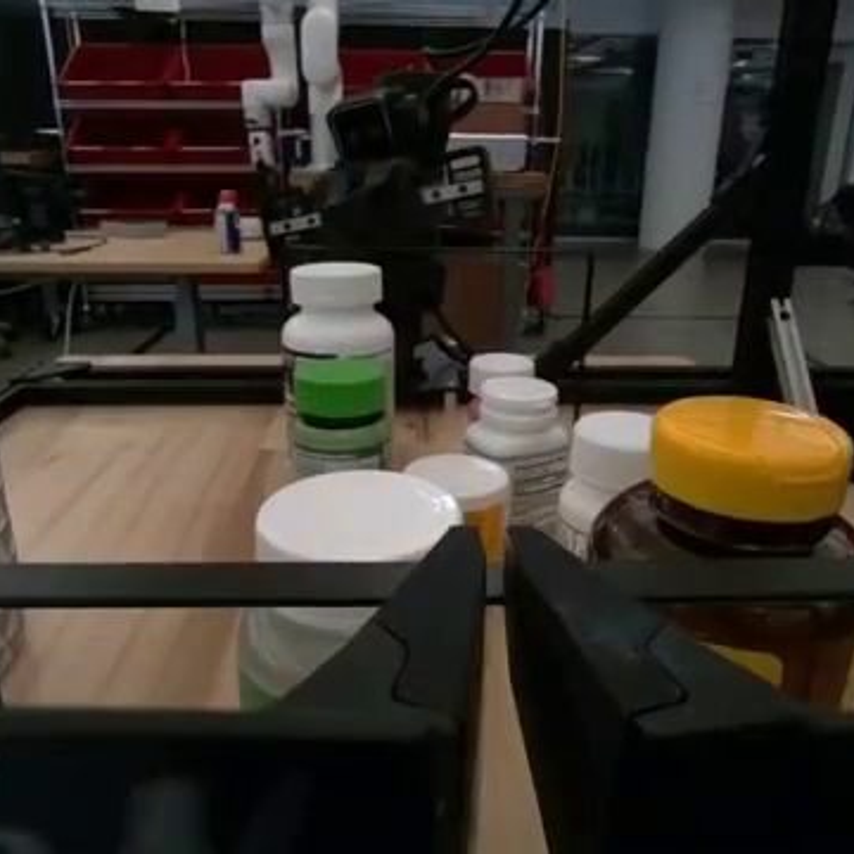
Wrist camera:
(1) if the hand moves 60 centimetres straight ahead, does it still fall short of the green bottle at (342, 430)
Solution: No.
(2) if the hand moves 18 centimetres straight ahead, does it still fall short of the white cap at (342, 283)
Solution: Yes.
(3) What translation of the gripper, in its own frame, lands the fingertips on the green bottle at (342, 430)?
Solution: Left 5 centimetres, down 6 centimetres, forward 24 centimetres.
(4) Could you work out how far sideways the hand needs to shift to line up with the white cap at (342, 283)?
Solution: Left 6 centimetres.
